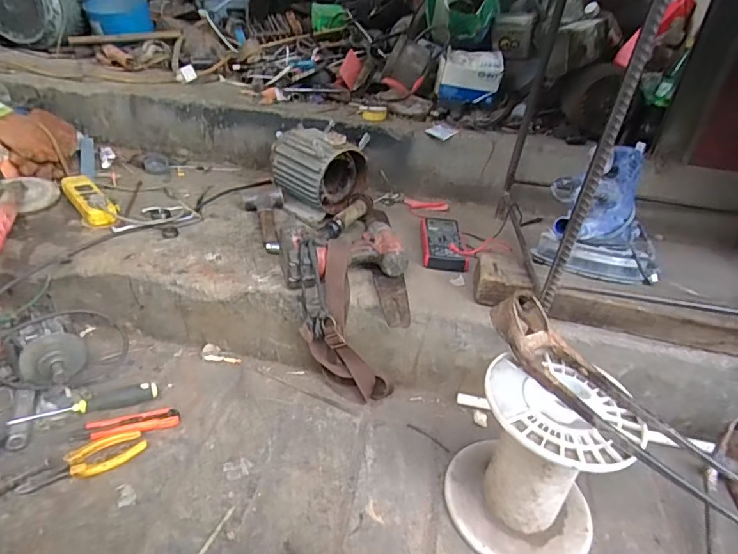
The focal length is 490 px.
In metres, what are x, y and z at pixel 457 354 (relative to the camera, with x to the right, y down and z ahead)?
(0.164, 0.143, 0.905)

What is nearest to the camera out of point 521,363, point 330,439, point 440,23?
point 521,363

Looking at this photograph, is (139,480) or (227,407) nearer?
(139,480)

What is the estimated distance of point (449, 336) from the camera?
885 millimetres

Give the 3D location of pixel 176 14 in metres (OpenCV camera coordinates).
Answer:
(-0.726, -0.992, 1.844)

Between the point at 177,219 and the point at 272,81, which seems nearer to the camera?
the point at 177,219

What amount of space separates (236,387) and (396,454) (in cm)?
31.8

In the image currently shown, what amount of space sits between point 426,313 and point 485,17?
1031 millimetres

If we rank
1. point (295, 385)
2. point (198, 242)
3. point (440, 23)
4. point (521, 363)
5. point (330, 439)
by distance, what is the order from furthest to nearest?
1. point (440, 23)
2. point (198, 242)
3. point (295, 385)
4. point (330, 439)
5. point (521, 363)

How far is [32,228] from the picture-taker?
3.350ft

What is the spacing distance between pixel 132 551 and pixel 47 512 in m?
0.14

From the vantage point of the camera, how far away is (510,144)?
1.30 m

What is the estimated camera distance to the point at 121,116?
1.38 metres

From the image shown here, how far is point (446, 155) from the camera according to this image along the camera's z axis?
129.5 cm

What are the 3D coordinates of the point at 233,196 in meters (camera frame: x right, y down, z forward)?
(-0.333, -0.198, 1.195)

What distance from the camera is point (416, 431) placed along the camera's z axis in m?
0.87

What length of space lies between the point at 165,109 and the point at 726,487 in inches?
59.34

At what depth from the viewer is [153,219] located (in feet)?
3.50

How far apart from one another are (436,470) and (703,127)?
1.11 metres

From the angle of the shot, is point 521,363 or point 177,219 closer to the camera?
point 521,363

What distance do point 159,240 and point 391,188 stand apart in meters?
0.62

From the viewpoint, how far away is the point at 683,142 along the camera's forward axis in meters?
1.26

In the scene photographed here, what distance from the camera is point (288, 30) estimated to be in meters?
1.95
